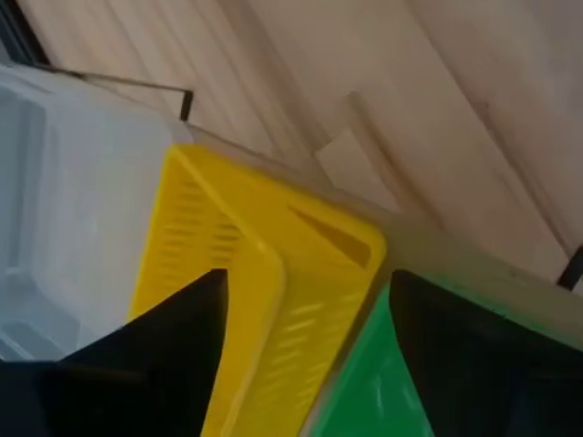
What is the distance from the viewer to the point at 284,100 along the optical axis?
0.387 meters

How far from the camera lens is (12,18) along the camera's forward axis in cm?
52.2

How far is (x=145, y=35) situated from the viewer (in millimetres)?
445

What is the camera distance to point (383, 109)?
0.349 m

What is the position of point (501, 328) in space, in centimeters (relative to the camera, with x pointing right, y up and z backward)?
(3.9, -2.0, -7.3)

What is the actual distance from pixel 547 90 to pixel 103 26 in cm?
47.2

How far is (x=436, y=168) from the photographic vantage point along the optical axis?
1.113 ft

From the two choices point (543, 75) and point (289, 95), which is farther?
point (289, 95)

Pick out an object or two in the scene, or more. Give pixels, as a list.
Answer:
- yellow basket [254, 279]
- green basket [375, 382]

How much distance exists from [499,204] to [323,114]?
17.1 centimetres

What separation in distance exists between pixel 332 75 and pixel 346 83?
16mm

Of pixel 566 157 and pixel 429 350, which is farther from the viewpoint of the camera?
pixel 566 157

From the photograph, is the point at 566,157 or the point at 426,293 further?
the point at 566,157

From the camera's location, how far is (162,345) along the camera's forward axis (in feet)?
0.206

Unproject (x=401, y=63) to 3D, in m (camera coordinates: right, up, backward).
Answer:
(0.093, 0.132, -0.337)

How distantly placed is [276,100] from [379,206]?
146 mm

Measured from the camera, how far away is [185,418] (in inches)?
2.78

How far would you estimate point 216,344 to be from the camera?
9.2cm
